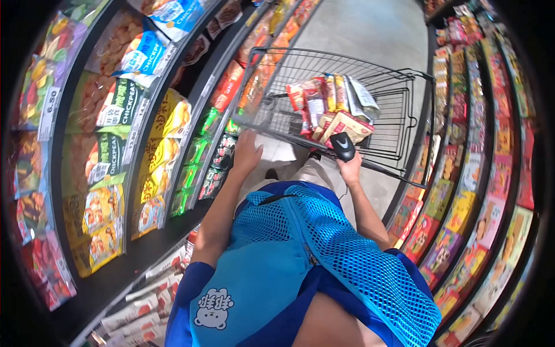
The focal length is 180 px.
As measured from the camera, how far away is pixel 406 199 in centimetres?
113.5

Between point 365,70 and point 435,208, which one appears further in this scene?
point 435,208

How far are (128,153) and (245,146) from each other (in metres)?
0.353

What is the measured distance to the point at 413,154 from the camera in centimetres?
123.8

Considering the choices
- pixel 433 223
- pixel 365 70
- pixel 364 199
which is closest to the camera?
pixel 364 199

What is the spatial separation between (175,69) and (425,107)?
6.135 feet

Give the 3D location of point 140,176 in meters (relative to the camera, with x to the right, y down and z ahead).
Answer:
(-0.427, 0.019, 0.439)

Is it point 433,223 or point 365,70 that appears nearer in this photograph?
point 365,70

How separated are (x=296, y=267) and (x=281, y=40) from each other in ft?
4.436

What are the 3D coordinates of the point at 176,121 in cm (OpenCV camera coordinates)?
(-34.9, -17.2, 53.7)

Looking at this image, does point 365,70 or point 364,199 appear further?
point 365,70

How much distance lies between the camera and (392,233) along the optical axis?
1.122 meters

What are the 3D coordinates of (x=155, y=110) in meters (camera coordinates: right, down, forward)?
(-0.315, -0.158, 0.366)

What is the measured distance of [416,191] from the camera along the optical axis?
1050mm

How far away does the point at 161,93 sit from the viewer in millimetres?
359

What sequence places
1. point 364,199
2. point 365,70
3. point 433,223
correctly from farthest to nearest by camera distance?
point 433,223 → point 365,70 → point 364,199

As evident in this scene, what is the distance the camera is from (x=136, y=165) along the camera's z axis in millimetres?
380

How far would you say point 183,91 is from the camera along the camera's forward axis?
2.080 feet

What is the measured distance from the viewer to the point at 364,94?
25.22 inches

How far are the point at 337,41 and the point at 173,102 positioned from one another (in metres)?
1.754

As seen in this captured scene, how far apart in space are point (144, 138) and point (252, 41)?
2.179 feet

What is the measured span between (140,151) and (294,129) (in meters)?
1.133

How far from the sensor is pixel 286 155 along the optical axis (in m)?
1.370
